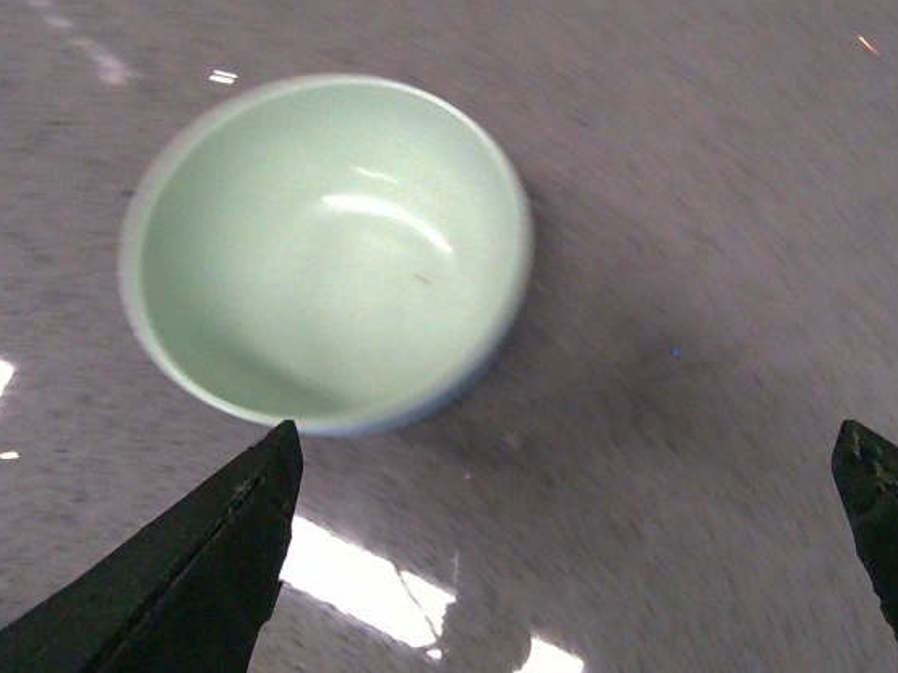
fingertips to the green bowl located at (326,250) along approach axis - 16.7 cm
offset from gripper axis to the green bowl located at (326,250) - 8.2 cm to the left, 5.1 cm down
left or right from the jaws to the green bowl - left
